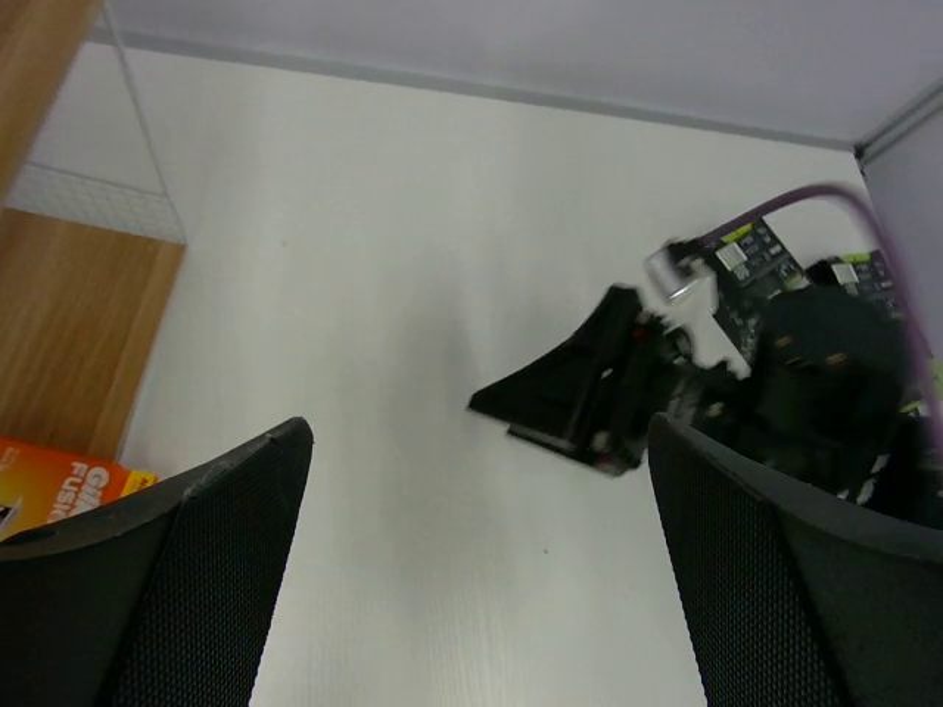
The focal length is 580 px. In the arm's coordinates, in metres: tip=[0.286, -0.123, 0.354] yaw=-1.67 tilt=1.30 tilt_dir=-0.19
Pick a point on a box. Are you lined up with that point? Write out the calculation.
Box: at (47, 486)
Going straight down, the gripper lands at: (351, 545)
Gap right in the image ~ -0.203 m
Gap up in the image ~ 0.028 m
Image right, in the arm's axes = (cos(yaw), sin(yaw)) = (cos(-1.67), sin(-1.67)) = (-0.099, -0.995)
Image up, in the arm's axes = (-sin(yaw), cos(yaw)) = (0.995, -0.099)
Move = gap right * image right + gap up * image up = -0.203 * (-0.099, -0.995) + 0.028 * (0.995, -0.099) = (0.048, 0.199) m
New position = tip + move = (0.286, -0.123) + (0.048, 0.199) = (0.334, 0.076) m
Distance to move = sqrt(0.048**2 + 0.199**2) = 0.205 m
Lined up (within 0.02 m)? 0.205 >= 0.02, so no
